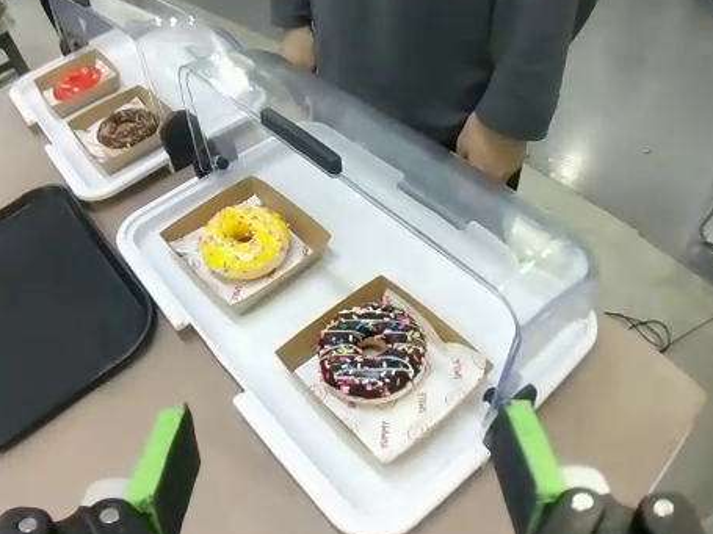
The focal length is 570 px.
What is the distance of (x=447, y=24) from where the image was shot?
0.60 metres

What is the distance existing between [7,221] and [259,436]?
19.35 inches

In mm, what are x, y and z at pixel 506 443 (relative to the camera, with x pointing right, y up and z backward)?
(35, -41, -125)

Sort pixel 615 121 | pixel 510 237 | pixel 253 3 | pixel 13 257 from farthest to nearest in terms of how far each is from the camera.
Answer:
1. pixel 253 3
2. pixel 615 121
3. pixel 13 257
4. pixel 510 237

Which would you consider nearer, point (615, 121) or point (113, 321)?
point (113, 321)

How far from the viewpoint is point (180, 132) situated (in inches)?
26.51

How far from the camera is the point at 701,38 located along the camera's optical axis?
247.5 cm

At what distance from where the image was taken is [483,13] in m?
0.58

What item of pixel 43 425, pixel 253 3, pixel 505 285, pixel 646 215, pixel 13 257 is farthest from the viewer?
pixel 253 3

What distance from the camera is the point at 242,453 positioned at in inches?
18.04

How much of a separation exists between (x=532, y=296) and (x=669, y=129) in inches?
81.55

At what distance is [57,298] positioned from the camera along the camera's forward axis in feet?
1.89

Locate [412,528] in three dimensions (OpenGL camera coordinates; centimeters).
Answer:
(4.6, -20.4, -40.7)

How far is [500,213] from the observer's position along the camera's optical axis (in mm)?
393

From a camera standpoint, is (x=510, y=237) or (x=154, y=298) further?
(x=154, y=298)

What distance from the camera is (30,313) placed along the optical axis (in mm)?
561

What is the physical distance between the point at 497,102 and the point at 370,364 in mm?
337

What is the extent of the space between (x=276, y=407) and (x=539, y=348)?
0.23 m

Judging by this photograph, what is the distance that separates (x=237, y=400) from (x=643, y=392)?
14.28 inches

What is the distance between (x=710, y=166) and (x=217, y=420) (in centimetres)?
204.6

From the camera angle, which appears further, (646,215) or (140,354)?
(646,215)

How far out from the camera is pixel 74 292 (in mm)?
579

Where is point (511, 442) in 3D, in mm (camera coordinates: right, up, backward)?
(36, -40, -122)
